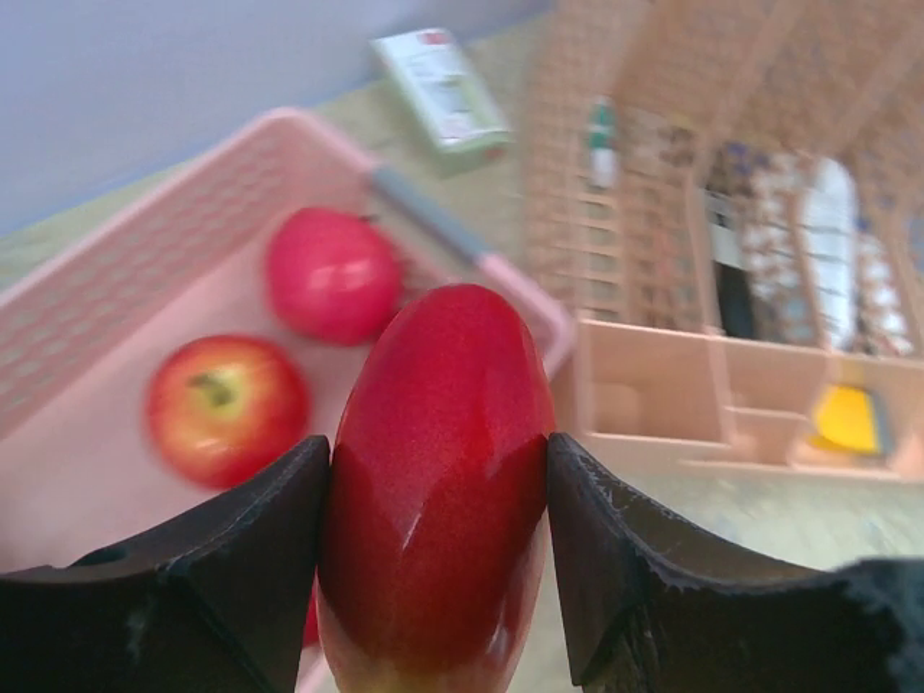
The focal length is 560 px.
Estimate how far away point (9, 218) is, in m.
0.335
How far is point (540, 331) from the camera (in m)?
0.312
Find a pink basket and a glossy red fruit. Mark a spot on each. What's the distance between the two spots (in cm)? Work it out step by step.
Pink basket: pixel (87, 288), depth ≈ 27.3 cm
Glossy red fruit: pixel (435, 464), depth ≈ 12.0 cm
Gap across the image ≈ 18.9 cm
Depth gap = 27.3 − 12.0 = 15.3 cm
Distance = √(gap across the image² + depth gap²) = √(18.9² + 15.3²) = 24.3 cm
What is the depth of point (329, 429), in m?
0.327
